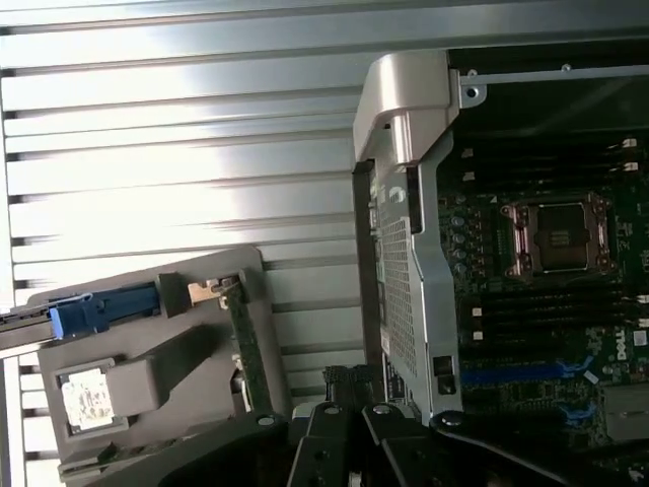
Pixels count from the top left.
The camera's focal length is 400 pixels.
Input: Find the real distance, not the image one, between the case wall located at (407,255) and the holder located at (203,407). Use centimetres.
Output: 24.7
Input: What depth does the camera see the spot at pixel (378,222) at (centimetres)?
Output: 32.5
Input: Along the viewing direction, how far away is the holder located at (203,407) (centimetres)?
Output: 35.9
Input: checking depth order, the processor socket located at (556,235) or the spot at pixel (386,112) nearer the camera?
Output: spot at pixel (386,112)
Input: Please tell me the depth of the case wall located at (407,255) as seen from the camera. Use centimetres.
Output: 22.8
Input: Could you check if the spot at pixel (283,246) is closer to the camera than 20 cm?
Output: no
